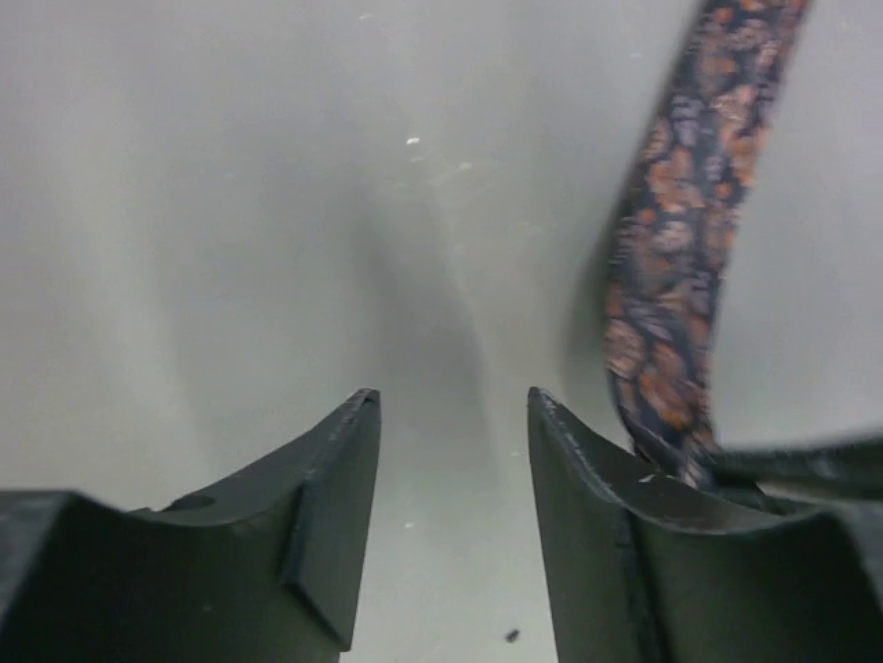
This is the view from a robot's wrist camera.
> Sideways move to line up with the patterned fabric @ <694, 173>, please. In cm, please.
Right: 9.9cm
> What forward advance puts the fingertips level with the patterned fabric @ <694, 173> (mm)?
Approx. 110mm
